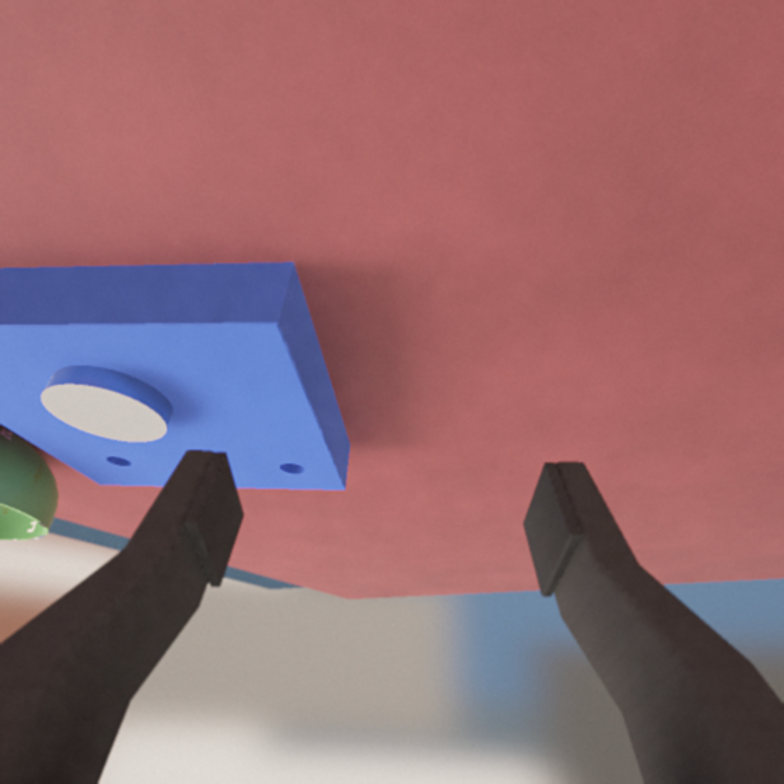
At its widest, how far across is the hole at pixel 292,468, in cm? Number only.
1.1
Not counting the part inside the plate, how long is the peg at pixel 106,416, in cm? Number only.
0.7
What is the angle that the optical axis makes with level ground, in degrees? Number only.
34
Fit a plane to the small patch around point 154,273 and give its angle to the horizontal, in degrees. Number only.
90
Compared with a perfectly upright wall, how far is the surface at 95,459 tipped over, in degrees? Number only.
90
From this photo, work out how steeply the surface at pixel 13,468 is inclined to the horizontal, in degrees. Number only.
72
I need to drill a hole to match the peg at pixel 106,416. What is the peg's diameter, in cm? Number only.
3.6
